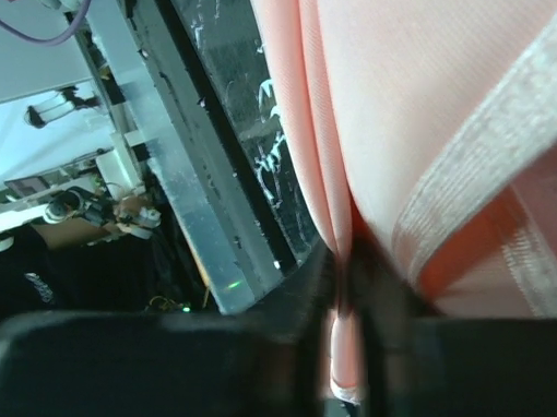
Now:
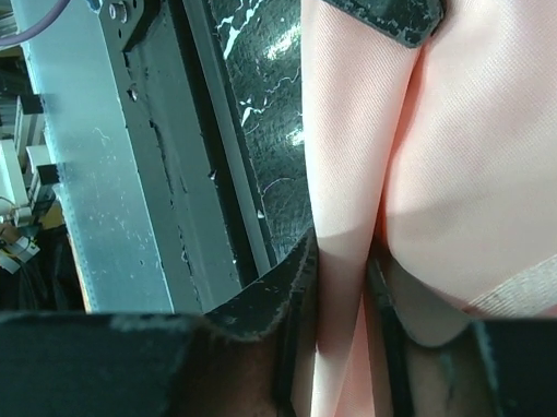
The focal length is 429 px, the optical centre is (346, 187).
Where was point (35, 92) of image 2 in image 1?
[117, 83]
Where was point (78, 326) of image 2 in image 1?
on the gripper
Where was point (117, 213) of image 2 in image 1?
[178, 167]
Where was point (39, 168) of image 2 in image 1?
[134, 148]
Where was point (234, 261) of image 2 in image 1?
[234, 175]
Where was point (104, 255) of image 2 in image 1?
[187, 209]
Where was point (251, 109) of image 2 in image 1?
[197, 30]
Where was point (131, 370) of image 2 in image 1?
on the gripper
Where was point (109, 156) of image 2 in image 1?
[159, 118]
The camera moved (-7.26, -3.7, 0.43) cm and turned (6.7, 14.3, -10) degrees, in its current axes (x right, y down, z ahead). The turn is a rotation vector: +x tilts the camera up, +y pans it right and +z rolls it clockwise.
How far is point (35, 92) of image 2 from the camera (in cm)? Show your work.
Same point in image 1: (117, 83)
Lens distortion: small
With the camera's turn undone = (117, 83) rotated by (-6.7, -14.3, 10) degrees = (-12, 67)
Parallax in x = -12 - 35 = -47 px
Pixels from centre = -12 - 346 = -358 px
Depth = (focal length × move right - pixels from centre × move ahead) / parallax = (429 × (-7.26) - (-358) × 0.43) / (-47) = (-3114.54 - (-153.94)) / (-47) = -2960.6 / (-47) = 63.0 cm
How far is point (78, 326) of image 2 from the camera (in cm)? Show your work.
Same point in image 1: it moves with the camera, so can't triangulate
Estimated depth ≈ 3.4 cm
